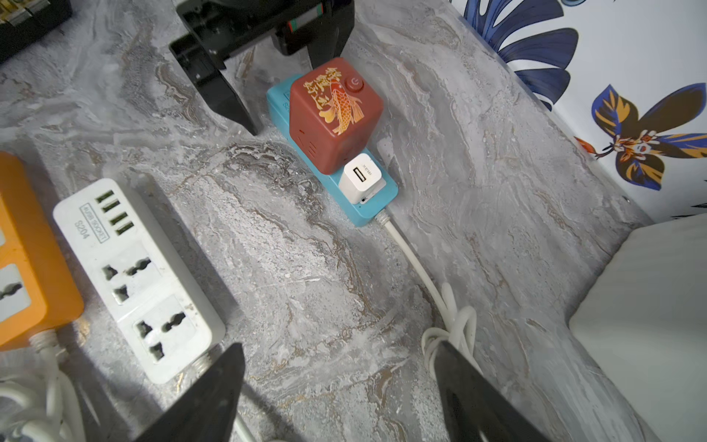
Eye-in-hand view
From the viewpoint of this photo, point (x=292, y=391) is 21.3 cm away.
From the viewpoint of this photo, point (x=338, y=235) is 25.5 cm away.
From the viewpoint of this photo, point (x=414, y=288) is 25.3 cm away.
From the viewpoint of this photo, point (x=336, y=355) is 22.6 cm away.
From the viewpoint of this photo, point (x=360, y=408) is 21.9 cm away.
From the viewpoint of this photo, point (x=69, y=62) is 24.9 cm away.
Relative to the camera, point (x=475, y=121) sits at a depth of 31.8 cm.
